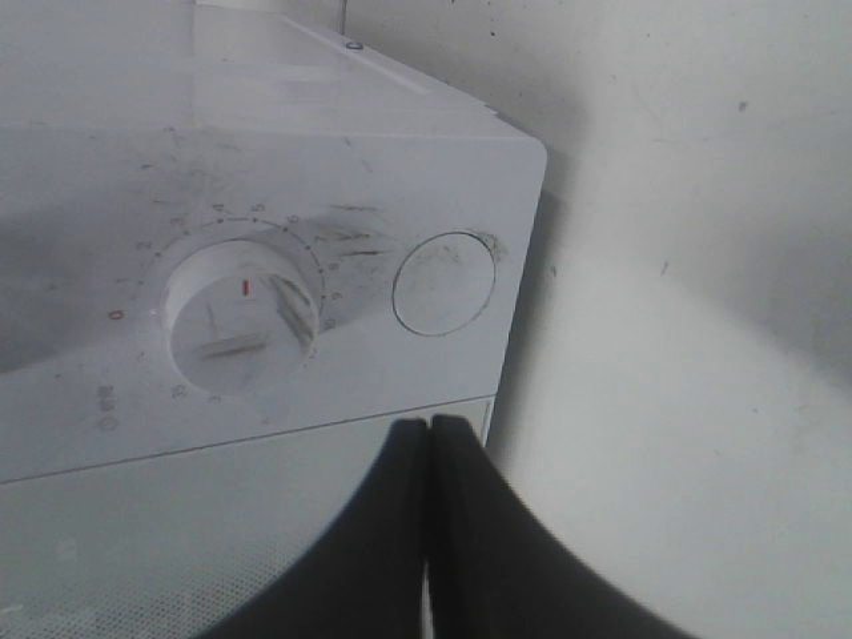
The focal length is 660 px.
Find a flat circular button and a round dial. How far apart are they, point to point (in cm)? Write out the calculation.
Flat circular button: pixel (445, 285), depth ≈ 20.5 cm
Round dial: pixel (240, 313), depth ≈ 16.1 cm
Gap across the image ≈ 5.1 cm
Depth gap = 20.5 − 16.1 = 4.4 cm
Straight-line distance = √(gap across the image² + depth gap²) = √(5.1² + 4.4²) = 6.7 cm
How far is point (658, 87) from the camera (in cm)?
18.4
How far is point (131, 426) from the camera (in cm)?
18.1
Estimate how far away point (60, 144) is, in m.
0.144
